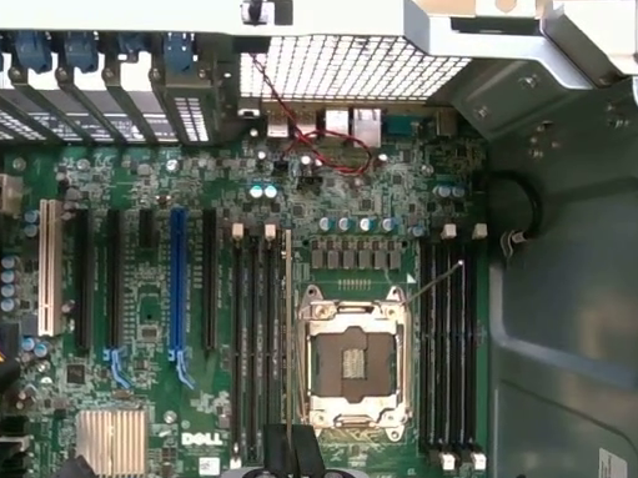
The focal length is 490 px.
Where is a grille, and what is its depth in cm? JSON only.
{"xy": [310, 68], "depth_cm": 24.5}
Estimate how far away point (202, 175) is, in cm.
32.8
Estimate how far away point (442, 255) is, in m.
0.33
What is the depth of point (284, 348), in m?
0.32
